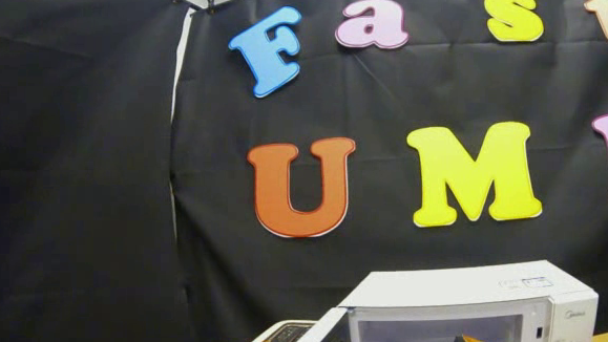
Looking at the surface at <603, 144> and the surface at <249, 306>, the camera sits closer to the surface at <603, 144>.
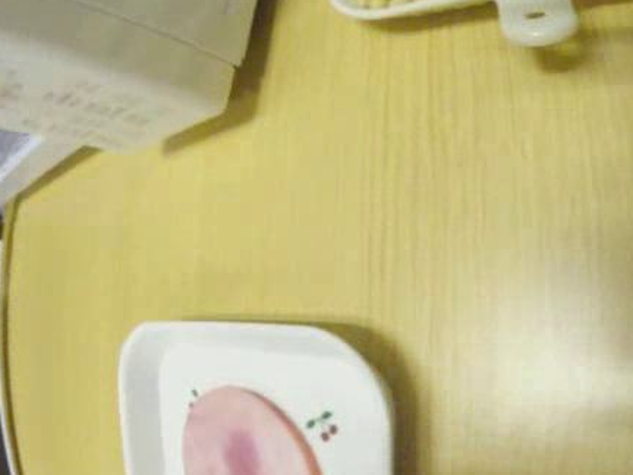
Looking at the surface at <343, 420> and the surface at <589, 307>, the camera sits closer to the surface at <589, 307>.
